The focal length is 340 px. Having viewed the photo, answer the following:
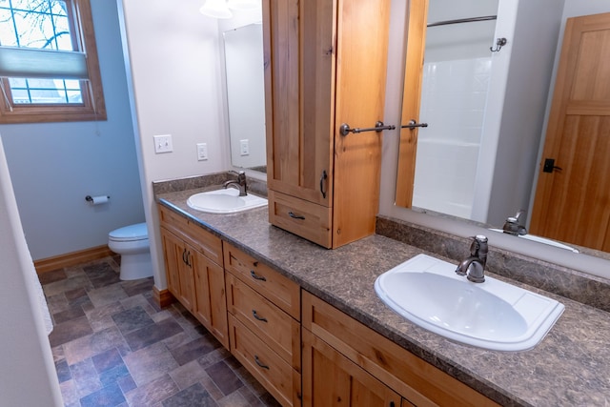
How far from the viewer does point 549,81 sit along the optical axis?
1096 mm

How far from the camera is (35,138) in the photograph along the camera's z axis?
2785mm

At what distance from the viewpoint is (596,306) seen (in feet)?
3.42

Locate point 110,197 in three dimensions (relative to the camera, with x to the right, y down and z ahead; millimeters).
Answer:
(-1851, -54, 3234)

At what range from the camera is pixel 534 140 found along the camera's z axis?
1154mm

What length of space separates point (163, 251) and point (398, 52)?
1986mm

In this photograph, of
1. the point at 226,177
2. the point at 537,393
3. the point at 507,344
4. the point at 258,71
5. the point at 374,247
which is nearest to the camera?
the point at 537,393

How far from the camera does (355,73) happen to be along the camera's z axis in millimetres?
1330

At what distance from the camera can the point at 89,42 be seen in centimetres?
288

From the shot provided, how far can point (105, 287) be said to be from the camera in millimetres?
2801

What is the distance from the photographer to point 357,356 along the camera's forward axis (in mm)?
1083

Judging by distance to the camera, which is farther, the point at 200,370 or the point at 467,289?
the point at 200,370

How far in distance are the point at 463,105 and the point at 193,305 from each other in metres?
1.90

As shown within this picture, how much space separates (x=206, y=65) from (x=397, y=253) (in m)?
1.88

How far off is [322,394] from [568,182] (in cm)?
113

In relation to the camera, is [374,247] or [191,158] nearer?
[374,247]

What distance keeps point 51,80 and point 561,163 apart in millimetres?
3525

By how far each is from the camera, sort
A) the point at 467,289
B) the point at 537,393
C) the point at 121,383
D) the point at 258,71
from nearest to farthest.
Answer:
the point at 537,393, the point at 467,289, the point at 121,383, the point at 258,71

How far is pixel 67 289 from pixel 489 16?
331 centimetres

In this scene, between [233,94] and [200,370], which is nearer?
[200,370]

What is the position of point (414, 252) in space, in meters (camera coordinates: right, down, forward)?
(0.46, 0.20, 1.43)

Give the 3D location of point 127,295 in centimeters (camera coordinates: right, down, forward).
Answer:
(-140, 73, 268)

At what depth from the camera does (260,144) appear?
2.29m
